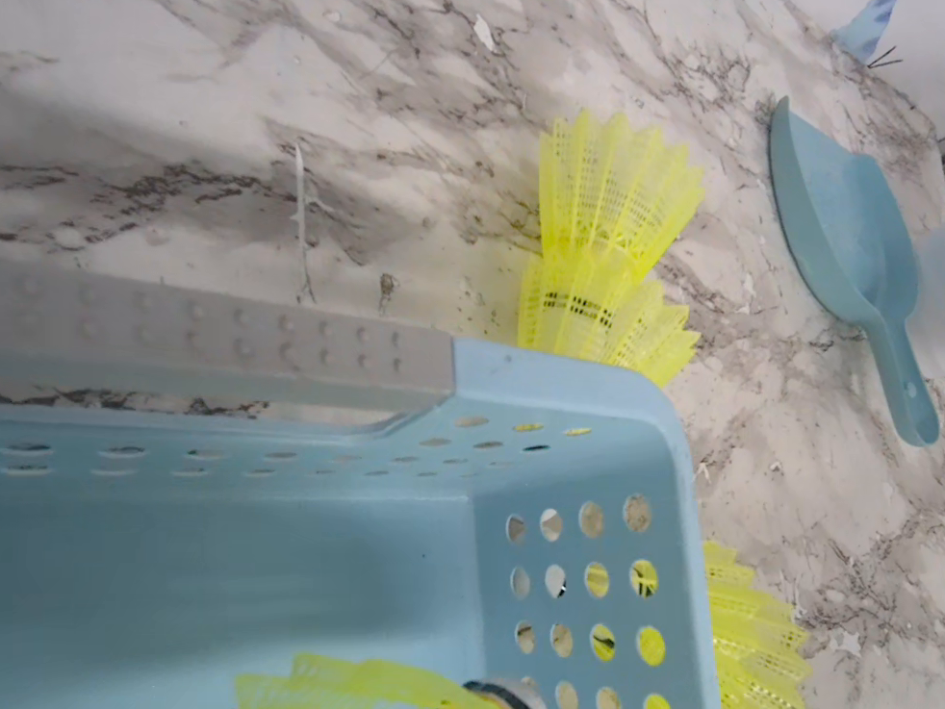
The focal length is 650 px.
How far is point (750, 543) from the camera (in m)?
0.309
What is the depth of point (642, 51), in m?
0.316
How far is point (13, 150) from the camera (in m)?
0.150
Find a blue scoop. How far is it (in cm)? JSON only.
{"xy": [861, 221], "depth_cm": 43.9}
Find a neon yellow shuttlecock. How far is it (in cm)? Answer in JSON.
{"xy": [617, 185], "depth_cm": 22.0}
